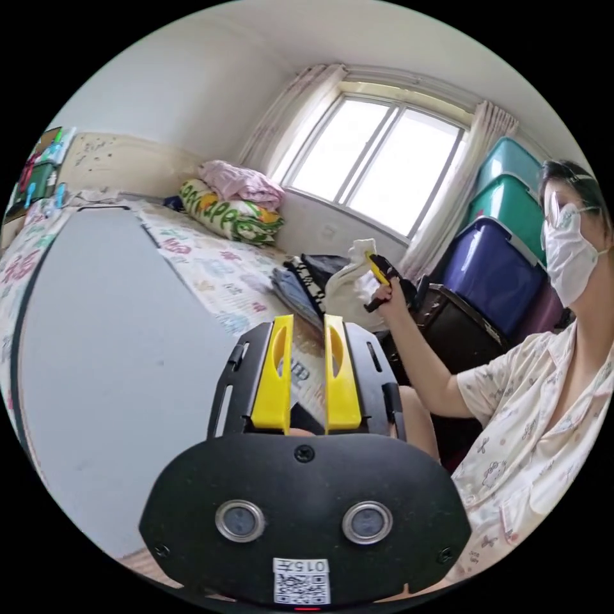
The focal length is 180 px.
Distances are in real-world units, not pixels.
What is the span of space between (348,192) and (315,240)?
0.835m

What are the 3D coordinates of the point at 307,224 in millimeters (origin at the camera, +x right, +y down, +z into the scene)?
(-23, -1071, 2020)

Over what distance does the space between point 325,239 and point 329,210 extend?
1.156 ft

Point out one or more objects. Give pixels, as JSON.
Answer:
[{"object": "grey board", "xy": [109, 358]}]

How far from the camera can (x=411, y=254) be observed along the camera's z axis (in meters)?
1.468

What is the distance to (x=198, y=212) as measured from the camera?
1.597 m

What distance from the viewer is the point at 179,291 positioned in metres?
0.576

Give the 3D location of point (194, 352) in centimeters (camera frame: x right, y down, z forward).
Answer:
(-29.8, 10.1, 41.1)

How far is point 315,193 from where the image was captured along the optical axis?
2.236 metres

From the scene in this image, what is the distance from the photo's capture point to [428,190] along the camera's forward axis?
1.600m

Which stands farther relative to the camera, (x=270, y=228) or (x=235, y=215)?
(x=270, y=228)

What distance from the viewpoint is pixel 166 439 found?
0.698 ft

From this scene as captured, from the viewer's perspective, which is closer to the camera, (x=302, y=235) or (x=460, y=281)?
(x=460, y=281)

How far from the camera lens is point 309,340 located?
30.91 inches

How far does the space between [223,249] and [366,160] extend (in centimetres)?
215.1

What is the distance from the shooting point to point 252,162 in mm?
2224

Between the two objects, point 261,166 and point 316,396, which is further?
point 261,166

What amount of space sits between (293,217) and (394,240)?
48.19 inches
